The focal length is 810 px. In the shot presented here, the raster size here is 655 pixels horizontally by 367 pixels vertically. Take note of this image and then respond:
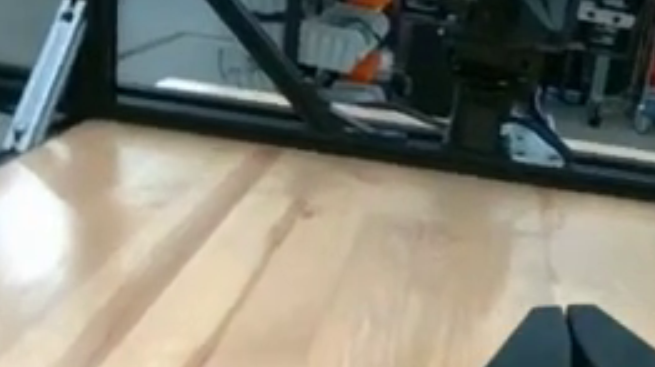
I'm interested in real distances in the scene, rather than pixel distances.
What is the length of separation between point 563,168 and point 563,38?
23.9 cm

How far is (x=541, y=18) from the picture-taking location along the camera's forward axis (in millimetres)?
519

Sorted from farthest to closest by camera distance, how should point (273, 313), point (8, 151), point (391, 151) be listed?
1. point (391, 151)
2. point (8, 151)
3. point (273, 313)

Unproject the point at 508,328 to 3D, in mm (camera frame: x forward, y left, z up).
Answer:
(478, -110, -88)

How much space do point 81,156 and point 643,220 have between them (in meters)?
0.475

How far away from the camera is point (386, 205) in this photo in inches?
25.92

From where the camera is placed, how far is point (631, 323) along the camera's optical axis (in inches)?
19.49

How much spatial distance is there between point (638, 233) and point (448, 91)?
0.230 m

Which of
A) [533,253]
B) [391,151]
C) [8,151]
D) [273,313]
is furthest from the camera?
[391,151]

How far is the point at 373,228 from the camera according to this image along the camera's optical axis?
2.005 ft

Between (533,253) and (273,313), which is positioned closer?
(273,313)

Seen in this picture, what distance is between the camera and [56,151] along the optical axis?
714 millimetres

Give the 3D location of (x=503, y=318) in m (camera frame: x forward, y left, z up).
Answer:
(0.492, -0.110, -0.084)

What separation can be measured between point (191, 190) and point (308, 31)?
2241mm

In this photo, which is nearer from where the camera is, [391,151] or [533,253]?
[533,253]

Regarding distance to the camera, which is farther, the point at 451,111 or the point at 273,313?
the point at 451,111

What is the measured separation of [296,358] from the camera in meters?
0.436

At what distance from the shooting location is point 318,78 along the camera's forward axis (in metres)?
2.895

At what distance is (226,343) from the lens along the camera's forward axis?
44.5 centimetres

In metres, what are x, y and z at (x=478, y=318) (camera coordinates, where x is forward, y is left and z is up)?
(0.490, -0.094, -0.083)

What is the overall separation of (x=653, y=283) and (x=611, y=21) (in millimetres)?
196

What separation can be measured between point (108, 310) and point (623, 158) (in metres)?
0.524

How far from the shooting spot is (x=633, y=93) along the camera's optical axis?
4231 mm
